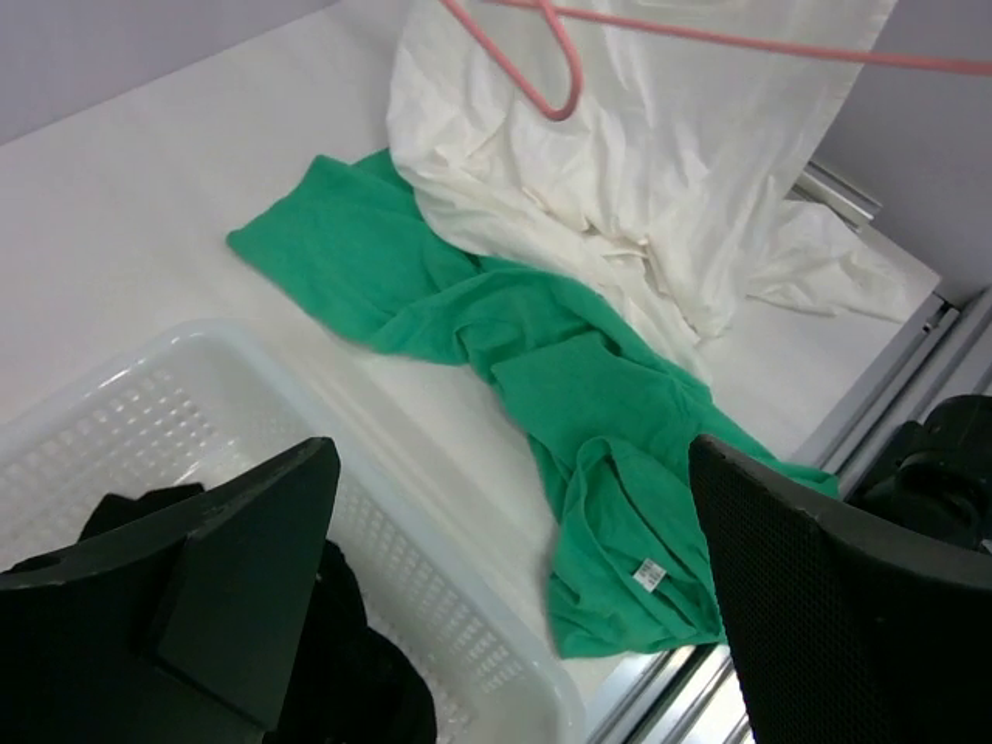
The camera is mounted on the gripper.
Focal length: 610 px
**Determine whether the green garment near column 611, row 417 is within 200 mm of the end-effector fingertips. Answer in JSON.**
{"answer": false}

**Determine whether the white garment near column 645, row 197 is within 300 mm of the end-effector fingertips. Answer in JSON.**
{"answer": false}

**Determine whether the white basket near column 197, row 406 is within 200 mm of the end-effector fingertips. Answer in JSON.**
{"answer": false}

